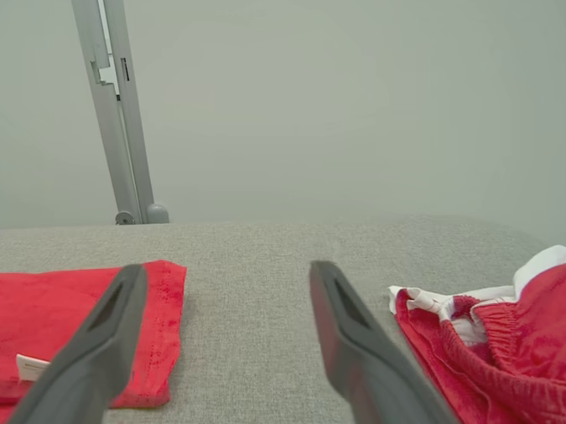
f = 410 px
Who is nearer to the camera, point (142, 73) or point (148, 383)? Reply in plain English. -> The nearer one is point (148, 383).
Looking at this photo, what's the depth of point (542, 193), in cm? Reply in plain English. -> I'd estimate 82.0 cm.
closer to camera: point (75, 353) or point (158, 294)? Reply in plain English. -> It's point (75, 353).
What distance is there between point (142, 73) and point (158, 294), in cm? Reply in plain English. -> That's roughly 49.3 cm.
Depth reading at point (74, 156), in cm? Reply in plain English. -> Point (74, 156) sits about 69.2 cm away.
dist point (542, 193) to point (148, 383), in cm? Reply in plain English. -> Straight line: 81.0 cm.
Work out how far point (452, 271) is from the camera's viewpoint. (in cm) Reply in plain English. -> Maybe 37.4 cm.
